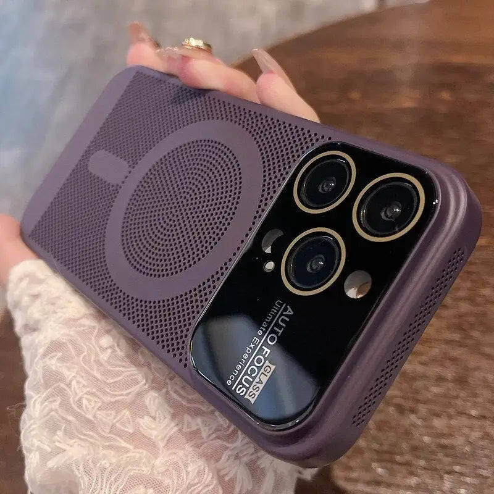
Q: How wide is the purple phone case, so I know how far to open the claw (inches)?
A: The real width of the purple phone case is roughly 2.8 in.
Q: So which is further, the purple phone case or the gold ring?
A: In terms of distance to the camera, between the purple phone case and the gold ring the larger belongs to the gold ring.
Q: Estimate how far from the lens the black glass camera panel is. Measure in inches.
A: Looking through the camera, the black glass camera panel is about 7.3 in away.
